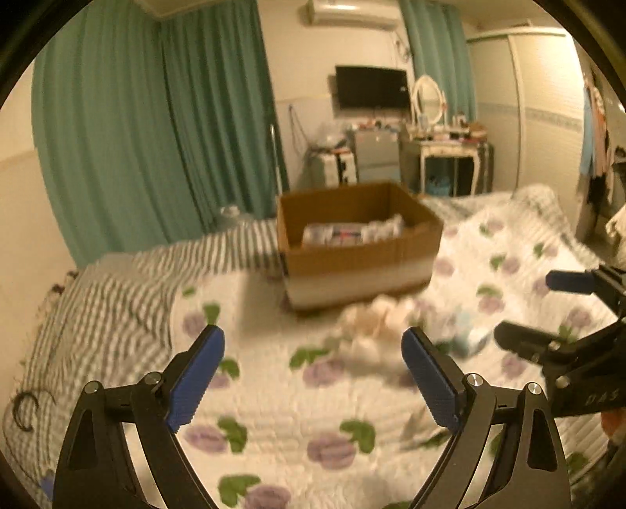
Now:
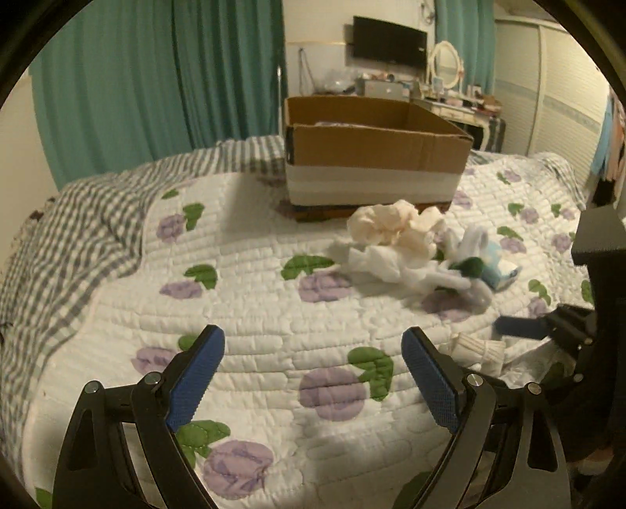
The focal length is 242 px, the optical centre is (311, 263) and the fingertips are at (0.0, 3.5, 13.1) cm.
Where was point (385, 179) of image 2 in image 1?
[366, 279]
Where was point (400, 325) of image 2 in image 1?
[379, 400]
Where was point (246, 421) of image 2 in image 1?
[271, 473]
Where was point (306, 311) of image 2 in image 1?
[309, 394]
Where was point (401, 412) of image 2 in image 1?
[383, 461]
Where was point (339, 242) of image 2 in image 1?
[332, 336]
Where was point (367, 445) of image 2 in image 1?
[357, 485]
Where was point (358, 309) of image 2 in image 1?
[348, 390]
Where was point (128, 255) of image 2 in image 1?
[161, 347]
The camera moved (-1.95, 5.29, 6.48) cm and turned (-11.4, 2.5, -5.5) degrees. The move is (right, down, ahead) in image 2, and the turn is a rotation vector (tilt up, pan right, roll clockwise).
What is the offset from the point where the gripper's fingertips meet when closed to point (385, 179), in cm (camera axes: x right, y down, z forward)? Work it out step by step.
Match in image 1: (366, 279)
Lens distortion: too large to triangulate
Depth ≈ 23.4 cm
Right of the camera ≈ 7.7 cm
Down from the camera ≈ -8.8 cm
Offset = (right, down, depth) − fingertips = (7.7, -8.8, 23.4) − (0.0, 3.5, 13.1) = (7.7, -12.3, 10.3) cm
Between the fingers? no
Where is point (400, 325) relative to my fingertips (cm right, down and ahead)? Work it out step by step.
Match in image 1: (379, 400)
Lens distortion: too large to triangulate
Depth ≈ 17.4 cm
Right of the camera ≈ 6.8 cm
Down from the camera ≈ 4.8 cm
Offset = (right, down, depth) − fingertips = (6.8, 4.8, 17.4) − (0.0, 3.5, 13.1) = (6.8, 1.3, 4.3) cm
Between the fingers? no
